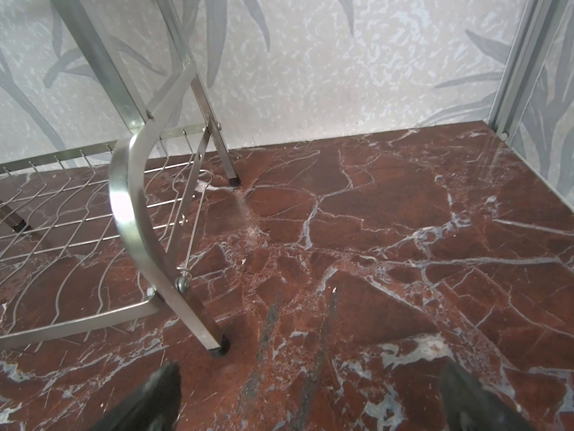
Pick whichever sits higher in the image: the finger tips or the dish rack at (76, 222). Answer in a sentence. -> The dish rack at (76, 222) is higher in the image.
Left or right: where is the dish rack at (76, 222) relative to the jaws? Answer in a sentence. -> In the photo, the dish rack at (76, 222) is found to the left of the gripper.
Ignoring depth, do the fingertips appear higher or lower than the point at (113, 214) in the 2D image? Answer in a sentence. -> In the 2D image, the fingertips appear lower than the point at (113, 214).
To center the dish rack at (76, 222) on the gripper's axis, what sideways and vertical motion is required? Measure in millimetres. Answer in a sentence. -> It's 322 mm to the left and 74 mm down in the gripper's frame.
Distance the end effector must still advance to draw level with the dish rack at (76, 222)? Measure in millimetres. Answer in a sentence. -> The dish rack at (76, 222) lies ahead of the gripper tips, along the gripper axis, by 273 mm.
